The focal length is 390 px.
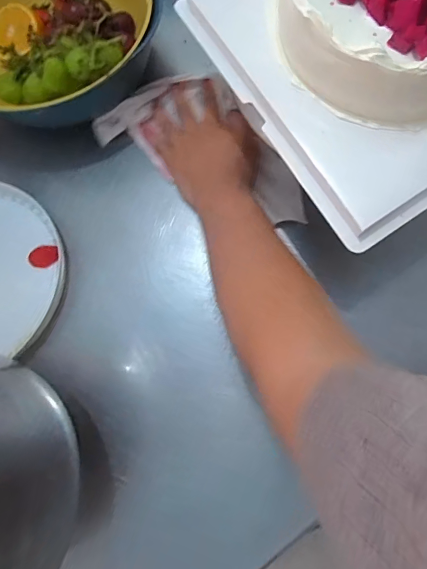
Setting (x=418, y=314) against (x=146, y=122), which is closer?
(x=418, y=314)

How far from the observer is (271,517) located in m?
0.396

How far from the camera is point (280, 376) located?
0.830 feet

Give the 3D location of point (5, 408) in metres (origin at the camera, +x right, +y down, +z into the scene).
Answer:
(-0.141, 0.079, 0.332)

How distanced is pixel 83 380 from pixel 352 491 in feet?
1.006

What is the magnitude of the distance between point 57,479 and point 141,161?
1.018 ft

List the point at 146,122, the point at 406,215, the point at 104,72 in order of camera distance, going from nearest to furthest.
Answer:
the point at 406,215 → the point at 104,72 → the point at 146,122

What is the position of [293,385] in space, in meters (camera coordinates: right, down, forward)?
(0.050, 0.055, 0.244)

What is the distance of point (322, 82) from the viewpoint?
0.267 metres

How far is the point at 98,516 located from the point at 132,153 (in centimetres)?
35.6

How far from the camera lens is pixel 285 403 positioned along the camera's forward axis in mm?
244

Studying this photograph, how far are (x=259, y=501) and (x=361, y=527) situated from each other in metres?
0.234

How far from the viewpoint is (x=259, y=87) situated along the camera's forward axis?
0.305m

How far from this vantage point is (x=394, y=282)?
41.2 centimetres

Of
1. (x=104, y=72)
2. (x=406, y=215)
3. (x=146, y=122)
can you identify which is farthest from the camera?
(x=146, y=122)

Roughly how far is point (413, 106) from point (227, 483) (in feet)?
1.213

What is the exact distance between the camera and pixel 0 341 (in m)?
0.438

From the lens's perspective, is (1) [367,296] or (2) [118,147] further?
(2) [118,147]

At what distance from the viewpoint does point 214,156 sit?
40.2 cm

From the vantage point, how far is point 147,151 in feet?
1.490

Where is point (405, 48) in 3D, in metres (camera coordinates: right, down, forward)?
(0.136, -0.167, 0.230)

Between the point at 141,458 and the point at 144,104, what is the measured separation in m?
0.370
